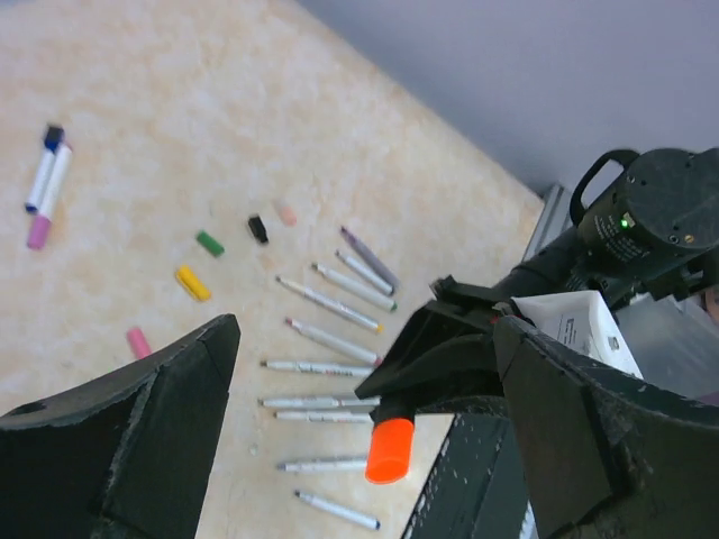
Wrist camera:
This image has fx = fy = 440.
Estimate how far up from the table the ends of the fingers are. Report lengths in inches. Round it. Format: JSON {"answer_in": 12}
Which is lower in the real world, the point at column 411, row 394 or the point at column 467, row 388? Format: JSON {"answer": "point at column 411, row 394"}
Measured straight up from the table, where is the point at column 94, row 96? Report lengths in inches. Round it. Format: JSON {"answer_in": 0}
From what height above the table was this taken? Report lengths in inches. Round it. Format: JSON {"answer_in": 17}
